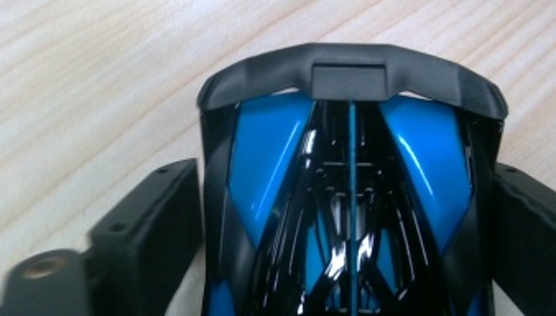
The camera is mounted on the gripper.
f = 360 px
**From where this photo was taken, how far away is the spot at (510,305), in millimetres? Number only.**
90

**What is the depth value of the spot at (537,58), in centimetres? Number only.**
11.5

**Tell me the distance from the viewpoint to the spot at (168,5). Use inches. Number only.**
5.1

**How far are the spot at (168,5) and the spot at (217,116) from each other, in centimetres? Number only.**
7.3

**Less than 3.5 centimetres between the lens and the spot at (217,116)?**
no

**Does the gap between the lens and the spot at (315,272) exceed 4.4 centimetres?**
yes

